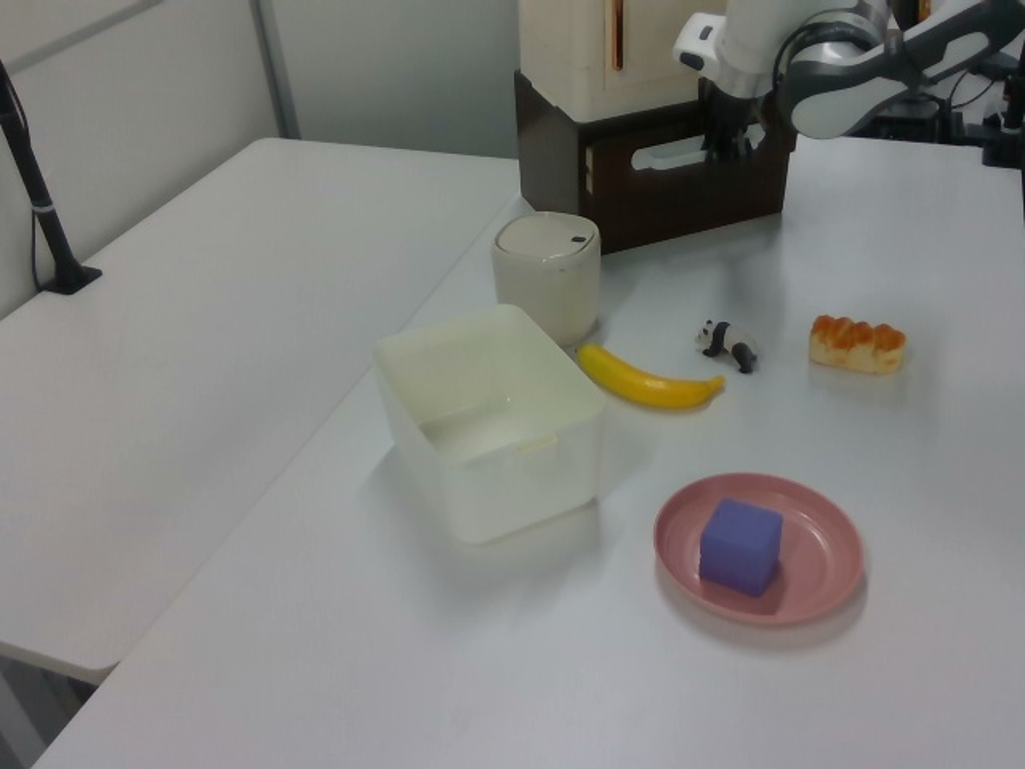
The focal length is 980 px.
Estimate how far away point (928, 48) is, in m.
0.95
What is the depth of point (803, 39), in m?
1.07
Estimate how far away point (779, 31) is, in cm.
107.2
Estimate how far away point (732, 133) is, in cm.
125.7
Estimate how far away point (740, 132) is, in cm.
125.9
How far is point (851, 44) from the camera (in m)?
1.03
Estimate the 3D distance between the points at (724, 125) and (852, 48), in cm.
25.2
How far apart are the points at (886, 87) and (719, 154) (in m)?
0.33
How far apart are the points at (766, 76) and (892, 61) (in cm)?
19.2
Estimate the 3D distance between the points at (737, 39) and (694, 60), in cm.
8.2
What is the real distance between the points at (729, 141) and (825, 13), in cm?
27.1
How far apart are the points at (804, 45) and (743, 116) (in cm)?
17.3
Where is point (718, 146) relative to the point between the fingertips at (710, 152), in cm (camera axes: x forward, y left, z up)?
-5.4, 0.0, -0.4
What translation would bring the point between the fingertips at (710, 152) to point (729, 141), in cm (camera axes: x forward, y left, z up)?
-5.5, -1.5, 0.2
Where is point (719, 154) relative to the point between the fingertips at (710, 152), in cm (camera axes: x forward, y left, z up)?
-6.2, 0.0, -1.7
